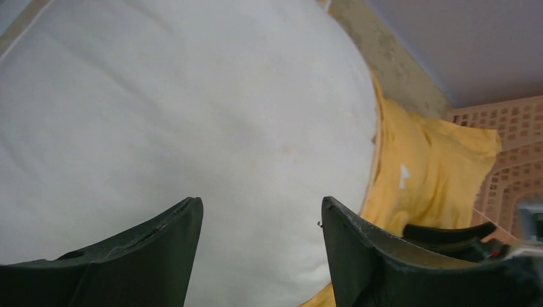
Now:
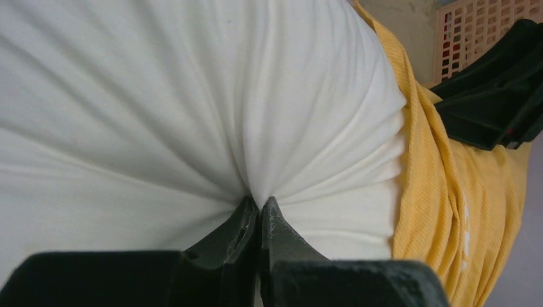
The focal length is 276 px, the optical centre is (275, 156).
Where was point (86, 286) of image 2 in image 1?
on the gripper
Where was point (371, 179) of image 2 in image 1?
hidden
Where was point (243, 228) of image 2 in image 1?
on the gripper
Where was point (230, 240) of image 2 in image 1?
on the gripper
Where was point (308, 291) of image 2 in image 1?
on the gripper
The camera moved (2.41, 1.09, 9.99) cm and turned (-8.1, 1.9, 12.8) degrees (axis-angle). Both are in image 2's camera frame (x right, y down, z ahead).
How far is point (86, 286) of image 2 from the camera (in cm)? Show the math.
Same point in image 1: it moves with the camera, so can't triangulate
Estimated depth ≈ 3.0 cm
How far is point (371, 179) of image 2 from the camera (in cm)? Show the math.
Same point in image 1: hidden, so can't triangulate
Estimated depth ≈ 19.5 cm
